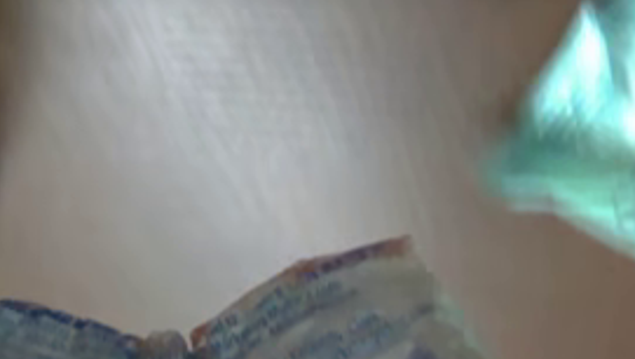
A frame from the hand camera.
Query: Tell me how far it is between pixel x=336, y=195 and pixel x=188, y=357. In centimetres, please.
Result: 10.3 cm.
Query: Give me the range from the camera to pixel x=144, y=221. In centimetres, please.
Result: 19.4 cm.
Query: Distance of pixel x=188, y=357 from the lens? In centimetres, please.
Result: 8.8 cm.
Query: Could you estimate how far pixel x=336, y=195 is from the camera? In centimetres, please.
Result: 18.8 cm.
Query: Please report the distance between the lens and pixel x=427, y=353. In centimetres, please.
Result: 8.8 cm.
